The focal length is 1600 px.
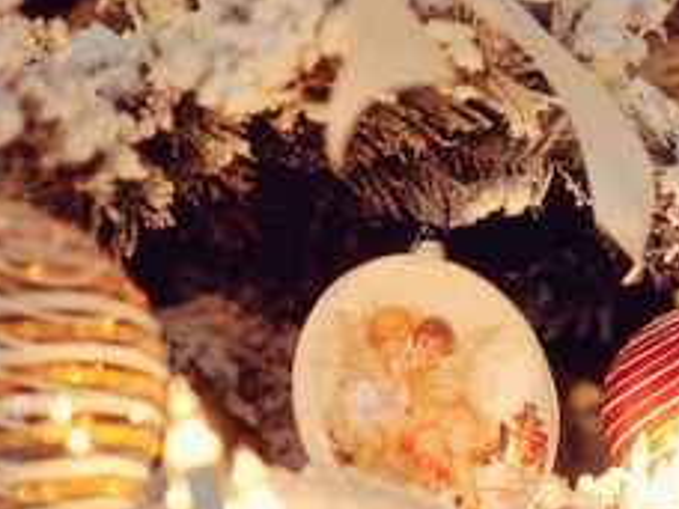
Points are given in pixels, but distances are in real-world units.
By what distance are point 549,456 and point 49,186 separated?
260 millimetres

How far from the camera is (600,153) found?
0.68m

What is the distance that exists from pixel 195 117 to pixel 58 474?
18cm

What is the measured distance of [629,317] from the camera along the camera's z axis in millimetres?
901

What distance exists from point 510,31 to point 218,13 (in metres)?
0.14

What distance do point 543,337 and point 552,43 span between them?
0.83 feet

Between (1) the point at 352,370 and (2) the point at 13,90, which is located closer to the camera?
(2) the point at 13,90

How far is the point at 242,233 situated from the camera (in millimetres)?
821

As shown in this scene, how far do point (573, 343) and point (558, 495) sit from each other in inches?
8.4

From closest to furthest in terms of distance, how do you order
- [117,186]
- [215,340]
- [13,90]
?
[13,90] < [117,186] < [215,340]

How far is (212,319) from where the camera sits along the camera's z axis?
2.76ft

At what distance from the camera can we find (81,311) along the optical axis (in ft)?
1.82

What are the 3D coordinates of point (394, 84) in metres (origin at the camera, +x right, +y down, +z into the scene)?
(0.02, -0.07, 0.62)

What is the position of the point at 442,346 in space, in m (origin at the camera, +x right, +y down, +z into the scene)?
(0.05, 0.04, 0.72)

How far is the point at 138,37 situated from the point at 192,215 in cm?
17

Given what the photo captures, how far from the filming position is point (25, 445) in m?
0.53

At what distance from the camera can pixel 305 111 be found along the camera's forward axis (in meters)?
0.68

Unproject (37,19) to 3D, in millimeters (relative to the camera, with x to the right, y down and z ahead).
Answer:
(-149, -116, 809)

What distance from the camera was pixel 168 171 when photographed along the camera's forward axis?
0.68 meters

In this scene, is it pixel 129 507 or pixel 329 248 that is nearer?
pixel 129 507

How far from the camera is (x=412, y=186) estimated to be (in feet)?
2.46

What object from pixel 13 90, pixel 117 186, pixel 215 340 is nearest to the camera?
pixel 13 90

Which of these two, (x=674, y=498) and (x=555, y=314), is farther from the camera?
(x=555, y=314)
